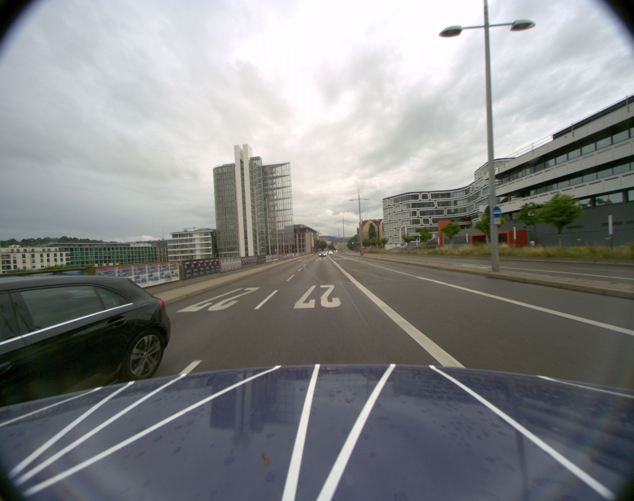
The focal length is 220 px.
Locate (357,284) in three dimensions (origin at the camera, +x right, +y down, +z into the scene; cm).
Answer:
(214, 169, 1214)

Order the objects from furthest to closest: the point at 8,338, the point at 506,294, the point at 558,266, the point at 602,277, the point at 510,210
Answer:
1. the point at 510,210
2. the point at 558,266
3. the point at 602,277
4. the point at 506,294
5. the point at 8,338

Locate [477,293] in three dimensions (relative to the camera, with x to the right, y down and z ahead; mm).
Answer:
(6073, 1557, 8490)

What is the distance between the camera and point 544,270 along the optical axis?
634 inches

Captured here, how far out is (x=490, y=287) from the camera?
966 centimetres

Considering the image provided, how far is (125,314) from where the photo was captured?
2.75m

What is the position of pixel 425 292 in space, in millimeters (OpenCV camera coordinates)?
(4405, 1620, 9169)

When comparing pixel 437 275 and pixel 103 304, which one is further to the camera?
pixel 437 275

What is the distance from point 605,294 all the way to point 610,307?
3.58 feet

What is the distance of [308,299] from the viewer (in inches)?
308

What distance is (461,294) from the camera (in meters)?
8.55

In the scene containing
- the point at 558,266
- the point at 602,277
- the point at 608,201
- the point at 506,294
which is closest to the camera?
the point at 506,294

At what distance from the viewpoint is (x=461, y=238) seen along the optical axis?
215 feet

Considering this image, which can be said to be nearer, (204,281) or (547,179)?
(204,281)

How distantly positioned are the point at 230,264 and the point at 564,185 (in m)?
58.5

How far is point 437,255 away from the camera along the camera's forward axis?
38971 millimetres

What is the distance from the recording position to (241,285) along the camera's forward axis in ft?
39.6

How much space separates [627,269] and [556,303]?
14606mm

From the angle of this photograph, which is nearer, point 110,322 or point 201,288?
point 110,322

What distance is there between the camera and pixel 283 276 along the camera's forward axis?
50.9 ft

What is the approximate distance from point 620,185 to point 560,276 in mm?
33185

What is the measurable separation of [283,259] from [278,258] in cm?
466

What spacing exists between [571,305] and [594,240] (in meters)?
44.0
